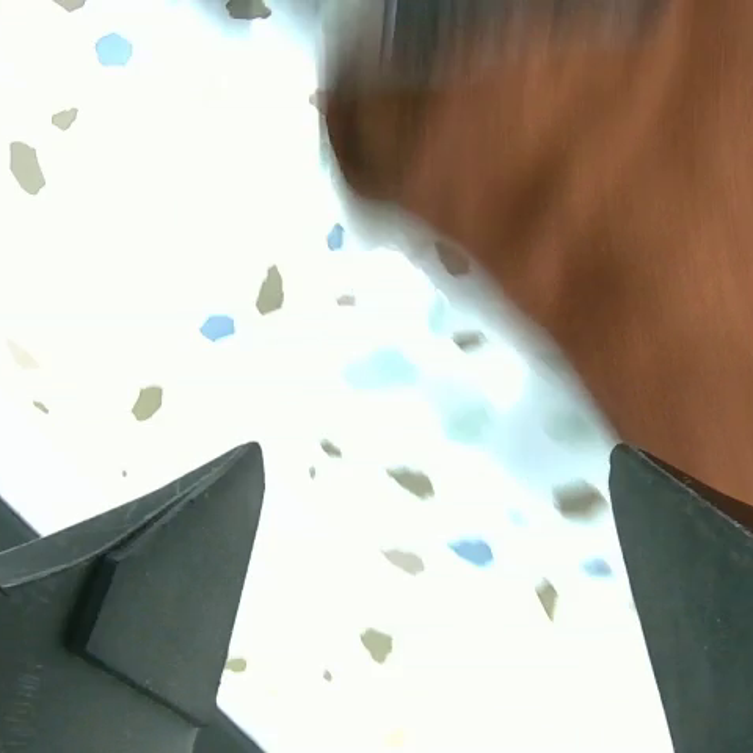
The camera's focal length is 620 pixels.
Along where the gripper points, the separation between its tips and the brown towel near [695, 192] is 2.5 inches.
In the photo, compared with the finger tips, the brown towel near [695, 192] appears higher.
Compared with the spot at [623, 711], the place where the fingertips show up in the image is higher.
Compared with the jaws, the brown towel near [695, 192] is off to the right.
